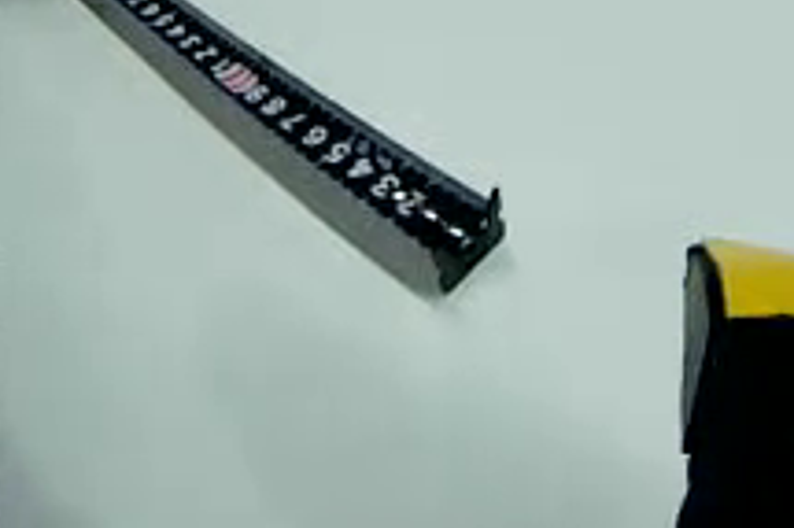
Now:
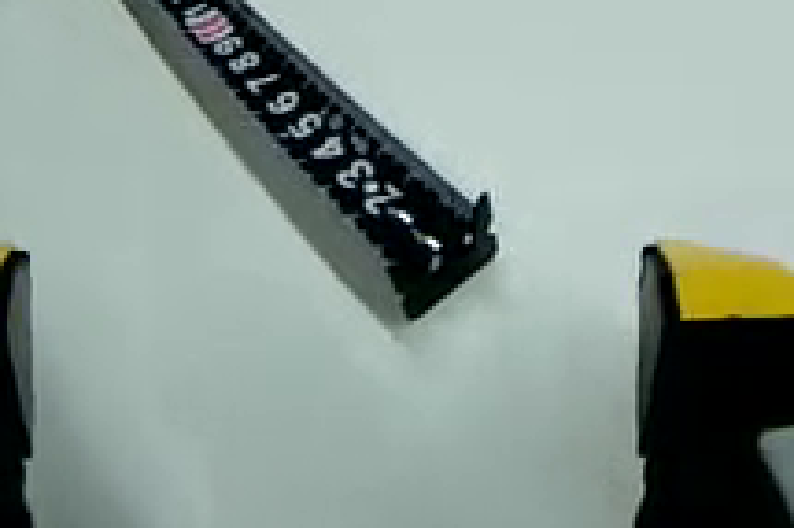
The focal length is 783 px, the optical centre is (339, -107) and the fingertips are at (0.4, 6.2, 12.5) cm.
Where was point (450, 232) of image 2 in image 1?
[470, 222]
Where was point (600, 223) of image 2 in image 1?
[627, 235]
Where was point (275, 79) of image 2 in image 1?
[303, 117]
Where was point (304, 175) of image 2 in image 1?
[344, 191]
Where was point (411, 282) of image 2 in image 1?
[445, 261]
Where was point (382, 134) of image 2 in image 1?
[404, 153]
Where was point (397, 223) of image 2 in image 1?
[426, 220]
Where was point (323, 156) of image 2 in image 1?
[356, 176]
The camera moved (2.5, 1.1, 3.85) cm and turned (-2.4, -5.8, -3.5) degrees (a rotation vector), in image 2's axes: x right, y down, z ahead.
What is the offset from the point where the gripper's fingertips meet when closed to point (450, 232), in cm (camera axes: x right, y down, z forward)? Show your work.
Match in image 1: (470, 222)
Lens distortion: large, but it has little effect on this depth
With the camera's turn undone = (470, 222) rotated by (2.4, 5.8, 3.5) degrees = (531, 200)
Shift in x = 531 - 450 = 81 px
Pixels from centre = 531 - 339 = 192 px
Depth = (focal length * move right - pixels from centre * move ahead) / shift = (783 * 2.5 - 192 * 3.85) / 81 = (1957.5 - 739.2) / 81 = 1218.3 / 81 = 15.0 cm
Right of the camera ~ 2.3 cm
Down from the camera ~ 7.1 cm
Offset = (right, down, depth) - fingertips = (2.3, 7.1, 15.0) - (0.4, 6.2, 12.5) = (1.9, 0.9, 2.5) cm
Between the fingers? no
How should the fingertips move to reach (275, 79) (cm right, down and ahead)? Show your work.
Match in image 1: (303, 117)
Lens distortion: small
With the camera's turn undone = (303, 117) rotated by (2.4, 5.8, 3.5) degrees = (370, 82)
Shift in x = 370 - 275 = 95 px
Pixels from centre = 370 - 339 = 31 px
Depth = (focal length * move right - pixels from centre * move ahead) / shift = (783 * 2.5 - 31 * 3.85) / 95 = (1957.5 - 119.35) / 95 = 1838.15 / 95 = 19.3 cm
Right of the camera = (x - centre x) * depth / focal length = (275 - 339) * 19.3 / 783 = -1.6 cm
Down from the camera = (y - centre y) * depth / focal length = (79 - (-107)) * 19.3 / 783 = 4.6 cm
Offset = (right, down, depth) - fingertips = (-1.6, 4.6, 19.3) - (0.4, 6.2, 12.5) = (-2.0, -1.6, 6.8) cm
Between the fingers? no
